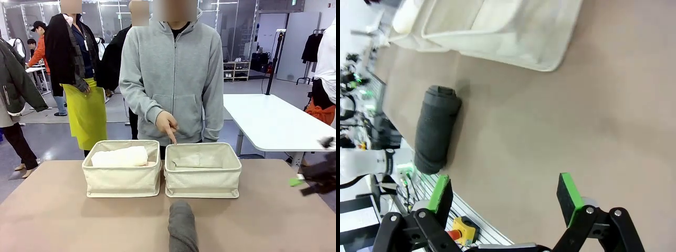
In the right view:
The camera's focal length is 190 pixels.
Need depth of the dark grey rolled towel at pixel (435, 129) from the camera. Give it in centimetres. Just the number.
38.6
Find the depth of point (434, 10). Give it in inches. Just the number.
13.7
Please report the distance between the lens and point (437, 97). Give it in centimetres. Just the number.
37.3
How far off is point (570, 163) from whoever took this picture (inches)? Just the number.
10.6
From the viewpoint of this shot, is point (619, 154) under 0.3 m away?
Yes.
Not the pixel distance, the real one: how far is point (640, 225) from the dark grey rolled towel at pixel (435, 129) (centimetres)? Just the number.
41.1
